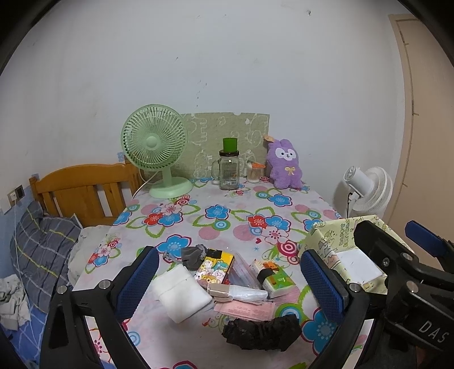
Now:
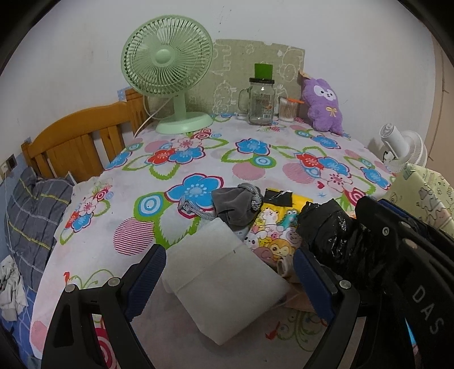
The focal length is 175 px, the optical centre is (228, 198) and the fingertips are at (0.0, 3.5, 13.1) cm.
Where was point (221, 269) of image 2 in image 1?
[179, 287]
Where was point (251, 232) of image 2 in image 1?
[198, 271]
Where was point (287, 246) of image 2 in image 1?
[215, 279]
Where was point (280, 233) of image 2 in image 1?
[212, 272]
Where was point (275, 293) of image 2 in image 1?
[205, 301]
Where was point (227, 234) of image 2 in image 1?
[184, 271]
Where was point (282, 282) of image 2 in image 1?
[208, 295]
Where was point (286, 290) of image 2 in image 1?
[210, 300]
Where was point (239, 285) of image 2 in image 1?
[186, 295]
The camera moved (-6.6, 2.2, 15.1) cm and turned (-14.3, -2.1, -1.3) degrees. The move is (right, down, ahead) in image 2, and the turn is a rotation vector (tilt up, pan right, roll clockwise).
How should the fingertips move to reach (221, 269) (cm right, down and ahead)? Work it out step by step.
Match in image 1: (179, 287)
Lens distortion: too large to triangulate
Depth by eye: about 12.3 cm
Right of the camera: about -0.6 cm
Down from the camera: about 5.3 cm
Offset = (right, down, depth) - fingertips = (-0.6, 5.3, 12.3) - (0.0, 3.5, 13.1) = (-0.6, 1.8, -0.8) cm
Between the fingers? maybe
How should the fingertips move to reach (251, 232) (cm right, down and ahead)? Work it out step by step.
Match in image 1: (198, 271)
Lens distortion: too large to triangulate
Depth by eye: about 15.9 cm
Right of the camera = (x - centre x) * depth / focal length = (251 - 228) * 15.9 / 175 = 2.1 cm
Down from the camera = (y - centre y) * depth / focal length = (232 - 198) * 15.9 / 175 = 3.1 cm
Offset = (right, down, depth) - fingertips = (2.1, 3.1, 15.9) - (0.0, 3.5, 13.1) = (2.1, -0.4, 2.8) cm
Between the fingers? no
